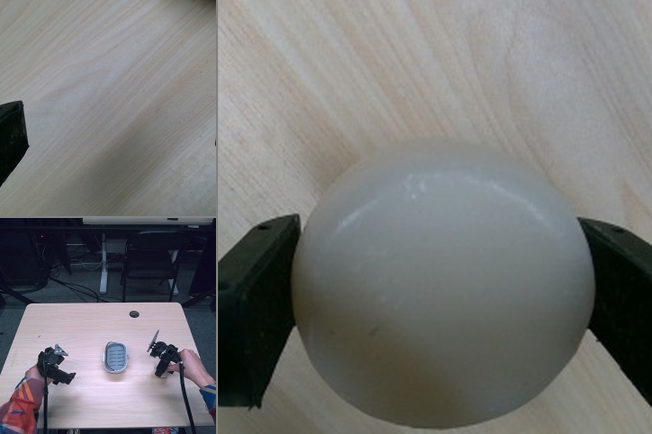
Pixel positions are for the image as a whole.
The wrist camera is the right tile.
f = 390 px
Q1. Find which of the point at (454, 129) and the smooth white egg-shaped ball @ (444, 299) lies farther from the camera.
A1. point at (454, 129)

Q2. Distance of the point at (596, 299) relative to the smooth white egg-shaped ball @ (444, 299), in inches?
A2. 1.4

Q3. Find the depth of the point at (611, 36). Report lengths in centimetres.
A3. 13.2

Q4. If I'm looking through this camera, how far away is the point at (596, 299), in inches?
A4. 3.6

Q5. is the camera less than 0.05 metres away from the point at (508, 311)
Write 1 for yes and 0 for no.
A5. 0

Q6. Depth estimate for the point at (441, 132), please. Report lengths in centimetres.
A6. 13.2

